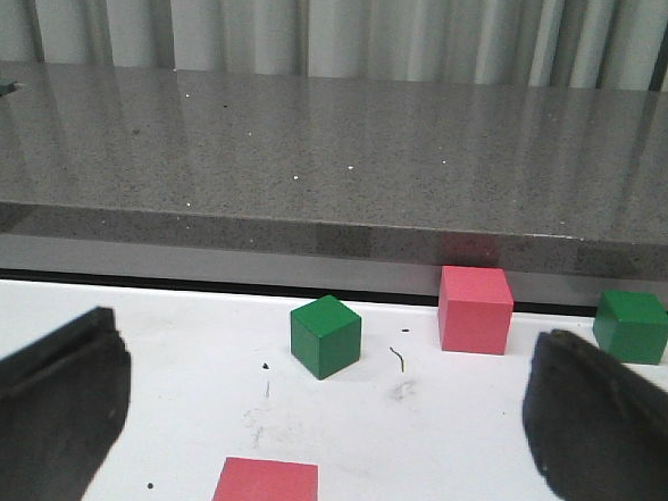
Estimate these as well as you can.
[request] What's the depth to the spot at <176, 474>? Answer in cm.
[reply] The depth is 42.3cm.
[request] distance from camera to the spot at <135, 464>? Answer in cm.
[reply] About 43.0cm from the camera.
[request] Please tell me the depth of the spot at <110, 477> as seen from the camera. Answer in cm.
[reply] The camera is 41.9cm from the spot at <110, 477>.
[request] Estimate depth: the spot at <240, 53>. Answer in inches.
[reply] Approximately 45.0in.
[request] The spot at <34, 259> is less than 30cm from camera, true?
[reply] No.
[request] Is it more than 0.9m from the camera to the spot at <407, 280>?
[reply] No.
